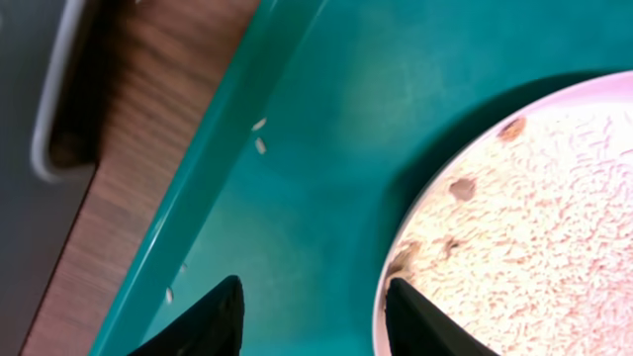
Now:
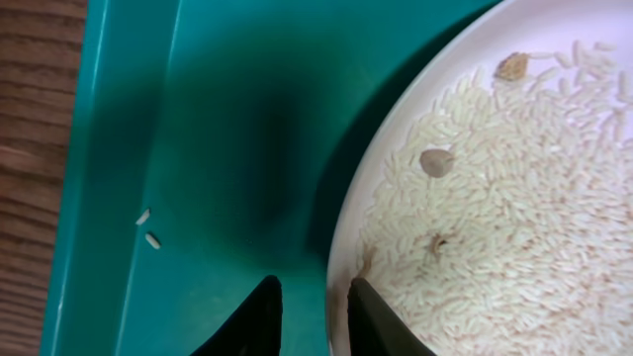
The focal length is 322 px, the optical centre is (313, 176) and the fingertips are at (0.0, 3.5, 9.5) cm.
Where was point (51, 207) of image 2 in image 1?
[185, 94]
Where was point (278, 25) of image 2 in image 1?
out of view
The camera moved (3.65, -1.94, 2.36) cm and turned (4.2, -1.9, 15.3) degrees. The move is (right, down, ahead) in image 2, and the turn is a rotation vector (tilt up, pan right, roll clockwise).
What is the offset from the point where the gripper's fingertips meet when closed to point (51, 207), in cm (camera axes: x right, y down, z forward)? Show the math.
Match in image 1: (185, 94)
Lens distortion: small
Without the rotation = (185, 94) rotated by (-4.2, 1.9, -15.3) degrees = (185, 153)
Parallax in x = 185 − 51 = 134 px
Pixels from centre = 185 − 313 = -128 px
Depth = (focal length × move right − pixels from centre × move ahead) / parallax = (322 × 3.65 − (-128) × 2.36) / 134 = (1175.3 − (-302.08)) / 134 = 1477.38 / 134 = 11.0 cm
Right of the camera ≈ -9.1 cm
Down from the camera ≈ 1.1 cm
From the fingertips = (right, down, depth) − fingertips = (-9.1, 1.1, 11.0) − (0.0, 3.5, 9.5) = (-9.1, -2.4, 1.5) cm
Between the fingers? no
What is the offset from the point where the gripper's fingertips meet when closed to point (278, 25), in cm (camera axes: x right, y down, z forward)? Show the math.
Match in image 1: out of view, so can't triangulate
Depth by eye ≈ 10.1 cm
Right of the camera = (x − centre x) × depth / focal length = (278 − 313) × 10.1 / 322 = -1.1 cm
Down from the camera = (y − centre y) × depth / focal length = (25 − 176) × 10.1 / 322 = -4.7 cm
From the fingertips = (right, down, depth) − fingertips = (-1.1, -4.7, 10.1) − (0.0, 3.5, 9.5) = (-1.1, -8.2, 0.6) cm
Between the fingers? no
